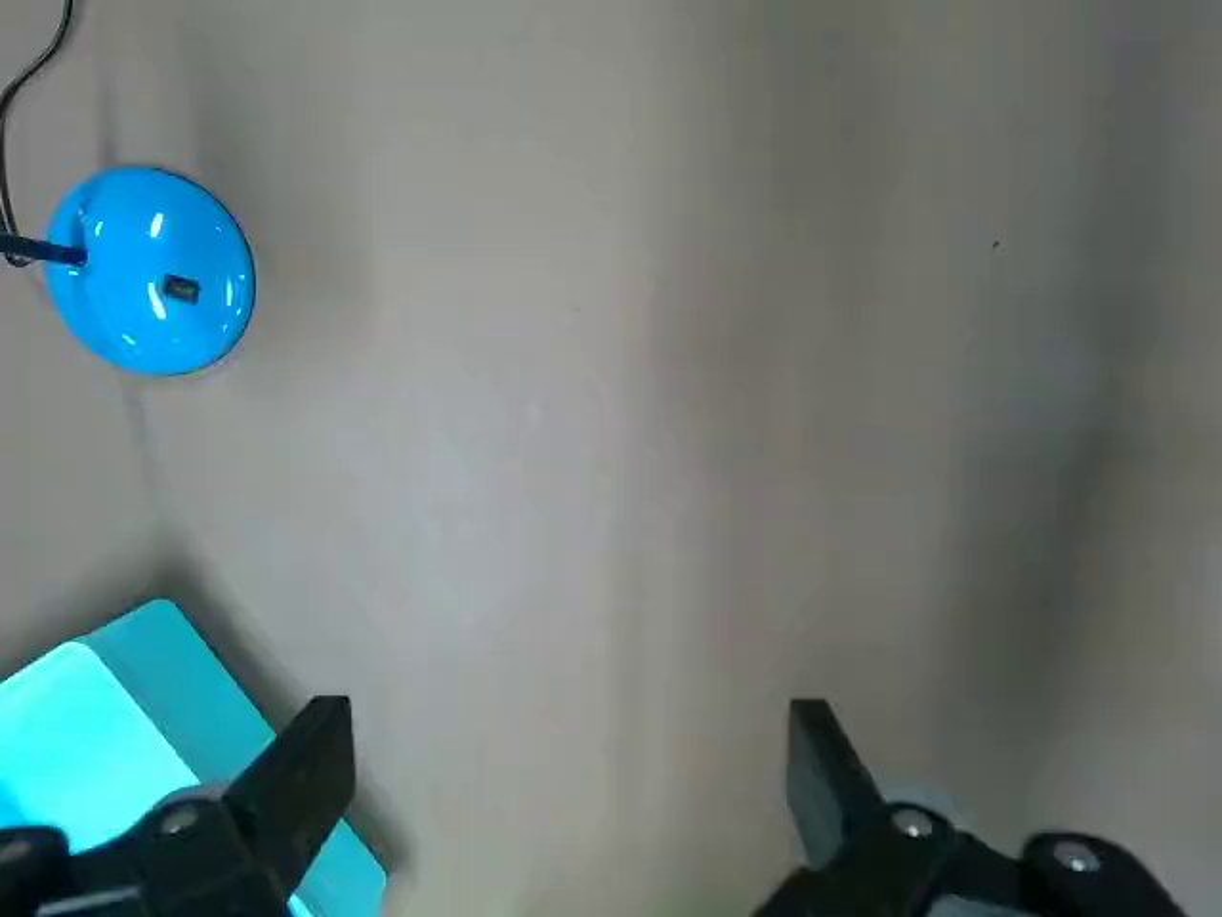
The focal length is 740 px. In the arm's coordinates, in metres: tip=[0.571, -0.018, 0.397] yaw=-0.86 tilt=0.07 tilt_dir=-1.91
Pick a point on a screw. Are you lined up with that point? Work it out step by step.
Screw: at (1072, 854)
Going straight down, the gripper lands at: (594, 437)
Gap right in the picture ≈ 0.062 m
Gap up in the picture ≈ 0.017 m (as if seen from straight overhead; perspective puts the point's pixel below the landing spot)
Picture right, in the arm's axes = (cos(yaw), sin(yaw)) = (cos(-0.86), sin(-0.86)) = (0.652, -0.758)
Picture up, in the arm's axes = (-sin(yaw), cos(yaw)) = (0.758, 0.652)
Move = gap right × picture right + gap up × picture up = 0.062 × (0.652, -0.758) + 0.017 × (0.758, 0.652) = (0.053, -0.036) m
New position = tip + move = (0.571, -0.018) + (0.053, -0.036) = (0.624, -0.054) m
Length of the move = √(0.053² + (-0.036)²) = 0.064 m
Lined up (within 0.02 m)? 0.064 ≥ 0.02, so no
